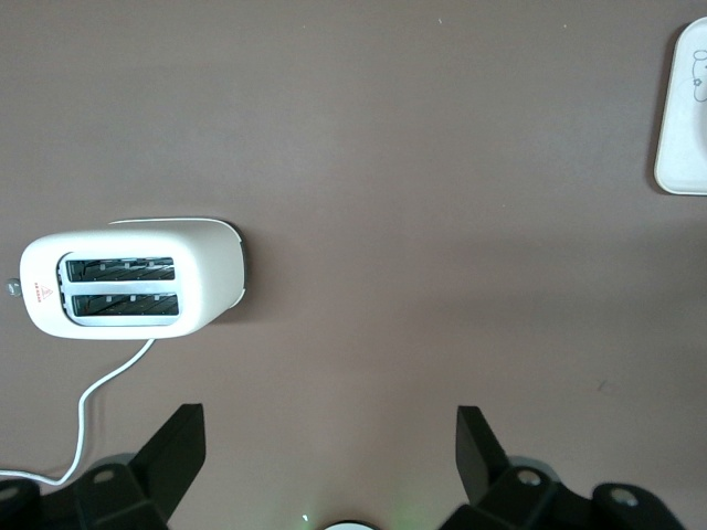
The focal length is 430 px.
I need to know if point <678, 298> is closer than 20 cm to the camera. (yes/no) No.
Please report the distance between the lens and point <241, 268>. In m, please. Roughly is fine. Point <241, 268> sits about 0.61 m away.
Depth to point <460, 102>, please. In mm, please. Roughly 579 mm from the viewpoint.
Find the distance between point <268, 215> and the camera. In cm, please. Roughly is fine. About 62 cm from the camera.
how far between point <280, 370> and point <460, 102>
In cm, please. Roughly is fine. My estimate is 47 cm.
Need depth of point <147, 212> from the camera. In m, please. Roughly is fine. I'd say 0.63 m.
